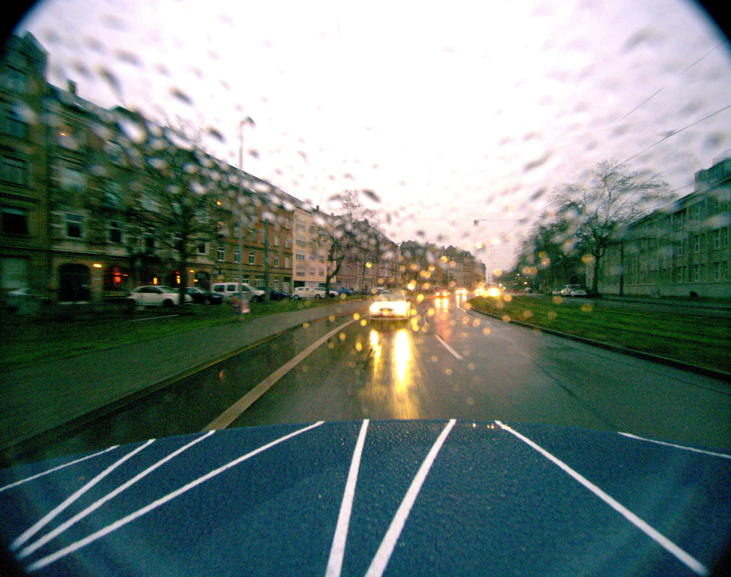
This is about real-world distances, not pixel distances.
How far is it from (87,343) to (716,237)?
5125cm

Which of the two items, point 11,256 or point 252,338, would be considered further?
point 11,256

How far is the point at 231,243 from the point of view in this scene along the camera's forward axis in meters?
33.5

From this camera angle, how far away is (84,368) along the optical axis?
5169 mm

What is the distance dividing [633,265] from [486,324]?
2136 inches

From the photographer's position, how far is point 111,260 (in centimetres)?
2303

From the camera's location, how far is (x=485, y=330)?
380 inches

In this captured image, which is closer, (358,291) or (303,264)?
(303,264)

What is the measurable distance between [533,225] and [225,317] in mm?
59669

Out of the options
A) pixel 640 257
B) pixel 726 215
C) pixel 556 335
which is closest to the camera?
pixel 556 335

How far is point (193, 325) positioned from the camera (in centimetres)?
1065

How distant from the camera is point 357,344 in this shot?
791 centimetres

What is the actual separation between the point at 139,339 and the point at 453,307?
63.4ft

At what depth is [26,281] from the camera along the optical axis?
1902 cm

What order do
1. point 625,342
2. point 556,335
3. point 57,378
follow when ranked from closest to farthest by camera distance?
1. point 57,378
2. point 625,342
3. point 556,335

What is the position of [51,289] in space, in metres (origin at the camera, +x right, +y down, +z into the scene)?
(-24.41, -0.17, 19.85)

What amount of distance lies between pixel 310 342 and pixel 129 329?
689cm

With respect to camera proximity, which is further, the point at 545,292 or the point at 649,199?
the point at 545,292

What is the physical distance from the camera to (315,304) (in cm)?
2259

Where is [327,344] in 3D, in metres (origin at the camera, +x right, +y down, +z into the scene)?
(-1.23, 1.64, 7.94)

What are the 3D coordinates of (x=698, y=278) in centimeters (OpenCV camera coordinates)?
(3908, -149, 3024)

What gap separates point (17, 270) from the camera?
1866cm

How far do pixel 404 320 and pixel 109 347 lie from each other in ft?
33.6
